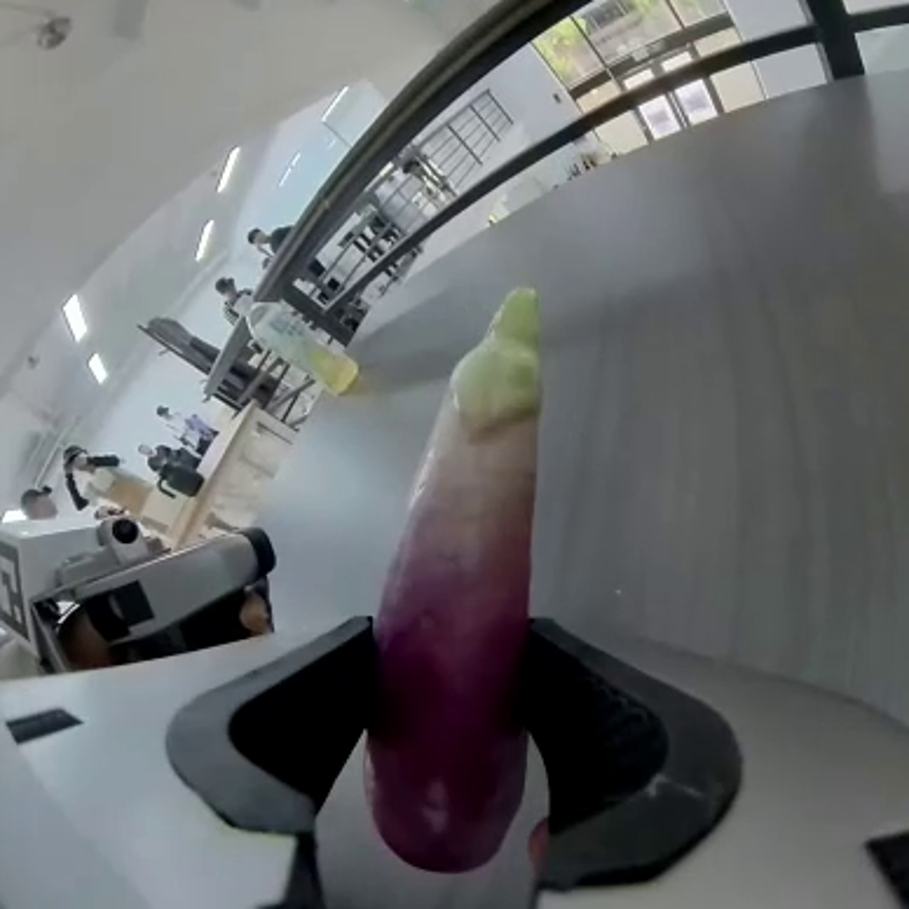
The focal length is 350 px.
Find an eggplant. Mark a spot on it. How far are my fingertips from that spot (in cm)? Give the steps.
Where the fingertips would meet: pixel (430, 611), depth ≈ 10.7 cm
Eggplant: pixel (446, 741), depth ≈ 7.1 cm
Forward = object depth - fingertip depth = 7.1 - 10.7 = -3.6 cm
Right of the fingertips ≈ 0.5 cm
Down from the fingertips ≈ 1.9 cm
Distance = √(forward² + right² + down²) = √((-3.6)² + 0.5² + 1.9²) = 4.1 cm
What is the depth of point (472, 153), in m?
4.668
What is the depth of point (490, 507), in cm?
8.6
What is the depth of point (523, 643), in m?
0.082
